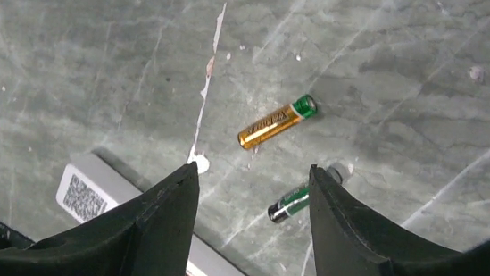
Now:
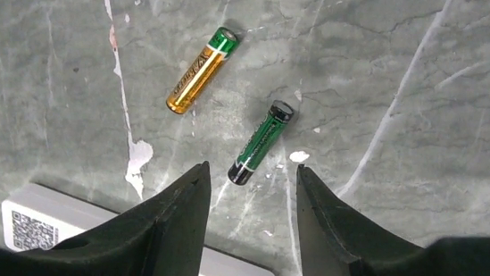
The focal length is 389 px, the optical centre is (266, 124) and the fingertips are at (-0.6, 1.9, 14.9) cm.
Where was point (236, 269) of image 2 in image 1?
out of view
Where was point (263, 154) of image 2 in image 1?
[303, 206]
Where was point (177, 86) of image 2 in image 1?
[251, 126]
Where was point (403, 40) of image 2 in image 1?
[455, 159]
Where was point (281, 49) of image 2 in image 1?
[350, 128]
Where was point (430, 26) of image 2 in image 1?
[481, 156]
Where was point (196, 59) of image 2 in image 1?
[276, 112]
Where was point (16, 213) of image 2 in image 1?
[76, 177]
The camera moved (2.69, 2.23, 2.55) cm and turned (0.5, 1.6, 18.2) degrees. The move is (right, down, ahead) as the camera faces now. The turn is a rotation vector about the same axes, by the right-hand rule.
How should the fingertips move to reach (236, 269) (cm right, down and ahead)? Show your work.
Match in image 1: out of view, so can't triangulate
Depth ≈ 19.5 cm
Right of the camera = (x - centre x) * depth / focal length = (236 - 266) * 19.5 / 389 = -1.5 cm
Down from the camera = (y - centre y) * depth / focal length = (269 - 124) * 19.5 / 389 = 7.3 cm
Offset = (right, down, depth) - fingertips = (-1.5, 7.3, 19.5) - (-0.6, 1.9, 14.9) = (-0.9, 5.4, 4.6) cm
Would closing now pinch that exact spot? no
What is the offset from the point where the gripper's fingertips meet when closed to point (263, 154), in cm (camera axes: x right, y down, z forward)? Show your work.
Match in image 1: (303, 206)
Lens distortion: small
With the camera's turn undone = (303, 206) rotated by (-0.5, -1.6, -18.2) degrees = (317, 195)
Disparity in x = 317 - 263 = 54 px
Pixels from centre = 317 - 266 = 51 px
Depth = (focal length * move right - pixels from centre * move ahead) / disparity = (389 * 2.69 - 51 * 2.55) / 54 = (1046.41 - 130.05) / 54 = 916.36 / 54 = 17.0 cm
Right of the camera = (x - centre x) * depth / focal length = (263 - 266) * 17.0 / 389 = -0.1 cm
Down from the camera = (y - centre y) * depth / focal length = (154 - 124) * 17.0 / 389 = 1.3 cm
Offset = (right, down, depth) - fingertips = (-0.1, 1.3, 17.0) - (-0.6, 1.9, 14.9) = (0.5, -0.6, 2.1) cm
Would closing now pinch that exact spot? no
